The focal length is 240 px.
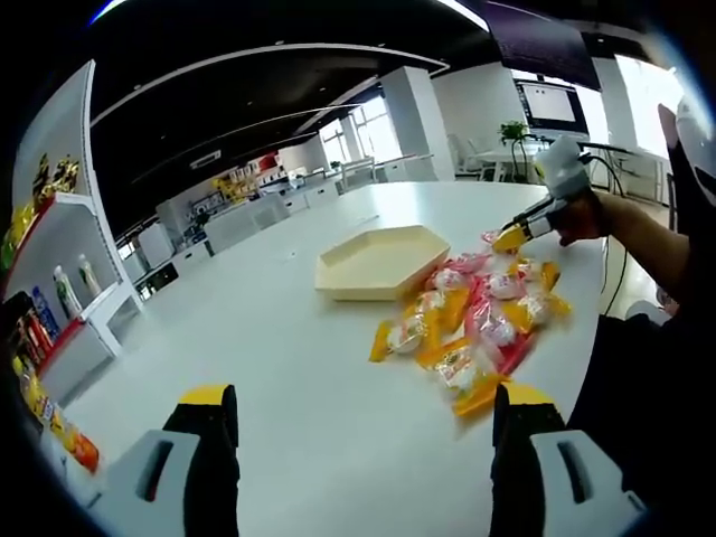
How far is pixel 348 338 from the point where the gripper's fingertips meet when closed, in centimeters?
13.7

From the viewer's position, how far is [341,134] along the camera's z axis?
526.9cm

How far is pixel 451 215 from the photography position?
0.517m

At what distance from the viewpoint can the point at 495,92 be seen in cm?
293.9

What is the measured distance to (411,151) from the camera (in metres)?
3.836

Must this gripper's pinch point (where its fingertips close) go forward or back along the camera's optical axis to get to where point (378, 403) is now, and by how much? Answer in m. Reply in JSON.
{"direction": "forward", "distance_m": 0.050}

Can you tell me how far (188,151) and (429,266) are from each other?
570.5cm

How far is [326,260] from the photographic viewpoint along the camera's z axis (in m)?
0.411

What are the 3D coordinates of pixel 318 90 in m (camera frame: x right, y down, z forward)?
(-0.937, -3.646, 3.611)

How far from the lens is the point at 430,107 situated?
336.1cm

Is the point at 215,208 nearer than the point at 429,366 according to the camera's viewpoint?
No

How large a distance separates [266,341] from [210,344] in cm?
12.6

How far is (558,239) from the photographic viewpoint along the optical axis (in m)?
0.296

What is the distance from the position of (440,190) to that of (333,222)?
38.8 cm

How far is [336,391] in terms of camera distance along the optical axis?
0.645 feet

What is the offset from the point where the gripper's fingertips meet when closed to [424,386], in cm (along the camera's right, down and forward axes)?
(5.2, 4.5, 5.2)

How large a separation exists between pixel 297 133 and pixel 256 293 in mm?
6585

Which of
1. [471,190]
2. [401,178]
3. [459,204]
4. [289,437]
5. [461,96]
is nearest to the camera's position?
[289,437]

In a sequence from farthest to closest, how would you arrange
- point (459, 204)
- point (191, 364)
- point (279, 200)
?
point (279, 200), point (459, 204), point (191, 364)

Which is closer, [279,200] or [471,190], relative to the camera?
[471,190]

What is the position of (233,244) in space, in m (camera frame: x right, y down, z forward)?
(-0.653, -0.138, 1.034)

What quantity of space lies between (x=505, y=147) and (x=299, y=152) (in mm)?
5230

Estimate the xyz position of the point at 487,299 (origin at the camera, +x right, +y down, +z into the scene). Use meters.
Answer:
(0.124, 0.027, 0.216)

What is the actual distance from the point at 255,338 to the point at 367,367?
181mm

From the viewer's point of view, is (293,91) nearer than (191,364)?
No

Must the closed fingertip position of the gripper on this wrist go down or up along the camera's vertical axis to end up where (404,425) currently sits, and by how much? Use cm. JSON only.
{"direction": "down", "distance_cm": 6.6}

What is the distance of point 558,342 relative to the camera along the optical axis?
0.513 feet
